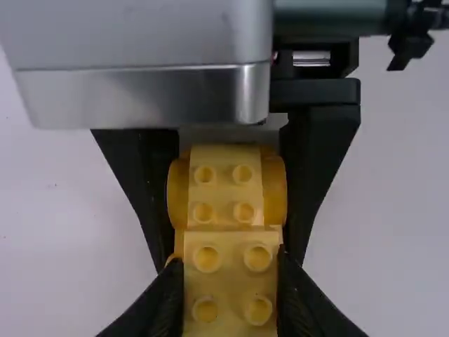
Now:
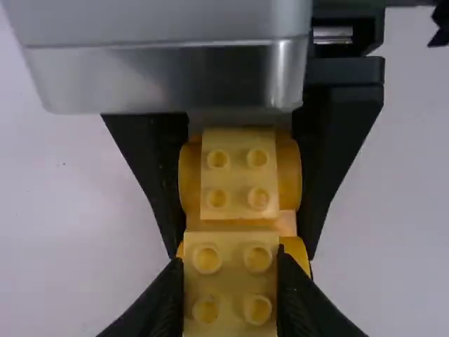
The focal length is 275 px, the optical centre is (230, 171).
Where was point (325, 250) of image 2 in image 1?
[312, 266]
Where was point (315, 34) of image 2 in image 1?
[294, 57]
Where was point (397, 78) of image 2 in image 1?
[379, 97]
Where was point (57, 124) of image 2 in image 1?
[46, 140]
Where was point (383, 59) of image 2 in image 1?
[358, 80]
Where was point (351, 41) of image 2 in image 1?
[329, 64]
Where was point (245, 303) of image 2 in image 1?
moved
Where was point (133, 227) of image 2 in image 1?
[120, 243]
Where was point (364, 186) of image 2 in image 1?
[349, 201]
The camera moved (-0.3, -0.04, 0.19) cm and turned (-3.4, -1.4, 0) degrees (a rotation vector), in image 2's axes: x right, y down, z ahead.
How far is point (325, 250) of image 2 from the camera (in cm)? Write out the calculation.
Same point in image 1: (312, 266)
Lens distortion: small
With the camera's turn undone = (312, 266) rotated by (3.4, 1.4, 0) degrees = (318, 249)
Parallax in x = 318 − 325 = -7 px, too small to triangulate
Depth by eye ≈ 14.2 cm
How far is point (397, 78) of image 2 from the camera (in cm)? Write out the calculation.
Same point in image 1: (379, 97)
Lens distortion: small
With the camera's turn undone = (379, 97) rotated by (3.4, 1.4, 0) degrees = (391, 78)
Parallax in x = 391 − 397 = -6 px, too small to triangulate
Depth by eye ≈ 16.9 cm
